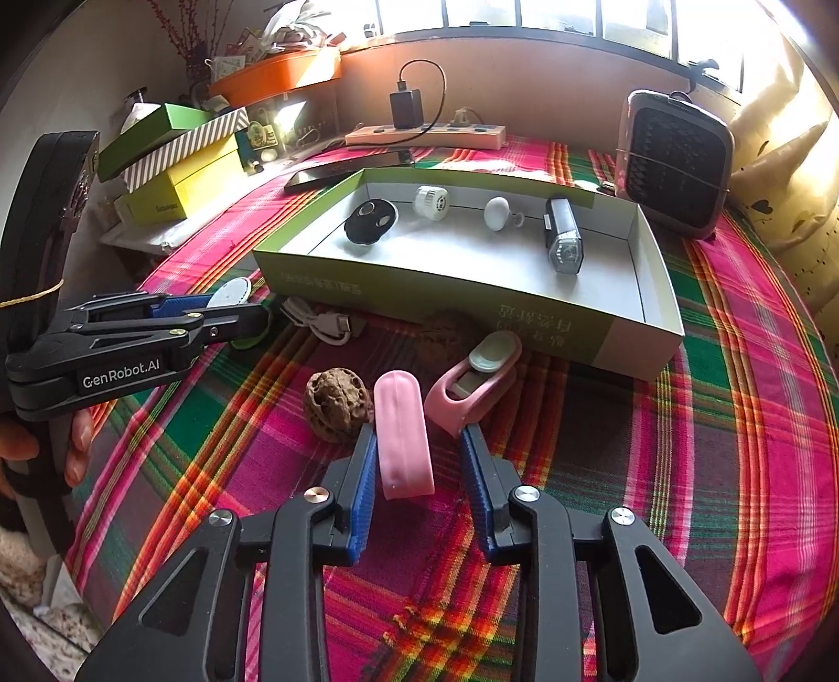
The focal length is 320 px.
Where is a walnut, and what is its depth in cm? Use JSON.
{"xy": [338, 404], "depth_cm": 11.9}
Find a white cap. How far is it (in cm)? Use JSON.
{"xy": [430, 202], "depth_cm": 22.6}
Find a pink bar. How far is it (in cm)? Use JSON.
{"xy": [404, 446], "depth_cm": 10.9}
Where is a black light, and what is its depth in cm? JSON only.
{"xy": [564, 242], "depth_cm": 17.2}
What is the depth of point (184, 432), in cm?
14.5
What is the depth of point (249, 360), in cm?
17.3
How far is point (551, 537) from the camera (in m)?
0.060
